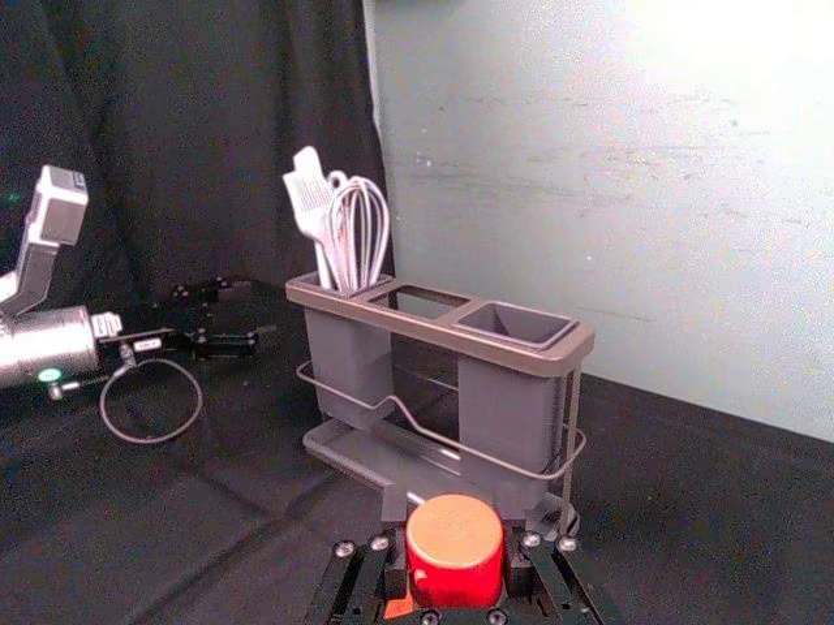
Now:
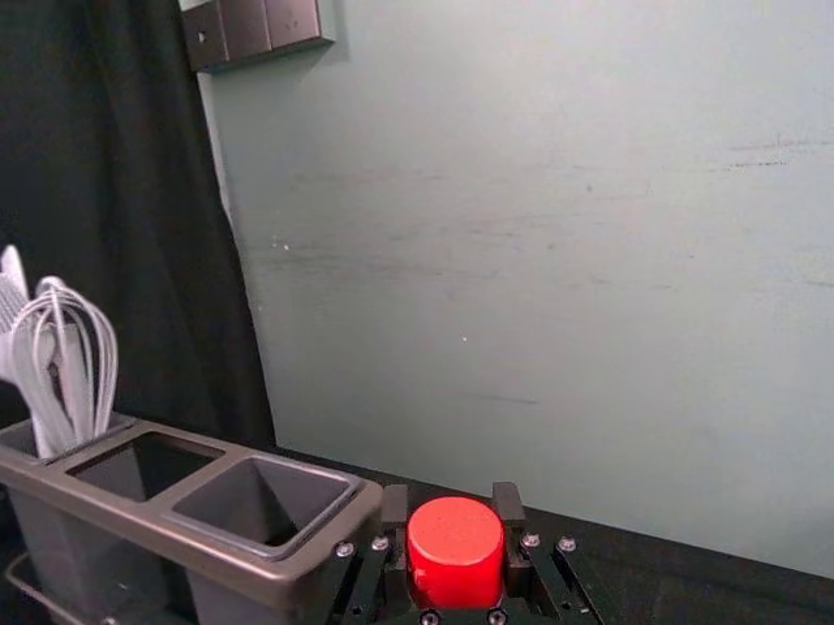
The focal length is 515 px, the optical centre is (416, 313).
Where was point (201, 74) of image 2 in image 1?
out of view
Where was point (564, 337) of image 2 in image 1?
[686, 262]
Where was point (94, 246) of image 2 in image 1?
[272, 154]
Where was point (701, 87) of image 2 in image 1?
out of view
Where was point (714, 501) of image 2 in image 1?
[809, 421]
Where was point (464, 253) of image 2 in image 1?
[599, 178]
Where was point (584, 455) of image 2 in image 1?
[687, 369]
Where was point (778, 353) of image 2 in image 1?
out of view
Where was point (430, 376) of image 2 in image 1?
[551, 289]
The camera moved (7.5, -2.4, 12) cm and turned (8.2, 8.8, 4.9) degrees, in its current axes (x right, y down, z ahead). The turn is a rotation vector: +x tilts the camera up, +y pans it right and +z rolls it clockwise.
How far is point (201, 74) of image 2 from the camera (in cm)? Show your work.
Match in image 1: out of view, so can't triangulate
Depth by eye ≈ 82.7 cm
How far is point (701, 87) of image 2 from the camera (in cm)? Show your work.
Match in image 1: out of view, so can't triangulate
Depth by eye ≈ 53.7 cm
